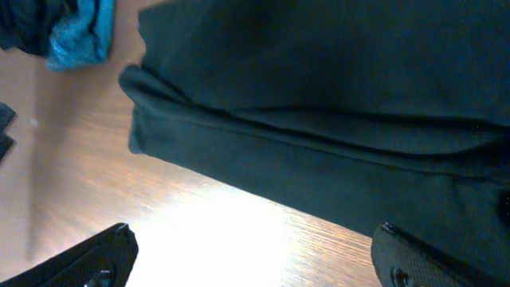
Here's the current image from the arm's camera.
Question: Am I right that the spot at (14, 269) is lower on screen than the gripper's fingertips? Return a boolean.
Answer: true

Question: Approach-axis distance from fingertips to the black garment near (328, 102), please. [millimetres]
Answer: 132

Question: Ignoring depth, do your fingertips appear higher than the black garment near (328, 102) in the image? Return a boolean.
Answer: false

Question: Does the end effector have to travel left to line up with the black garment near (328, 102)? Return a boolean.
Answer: false

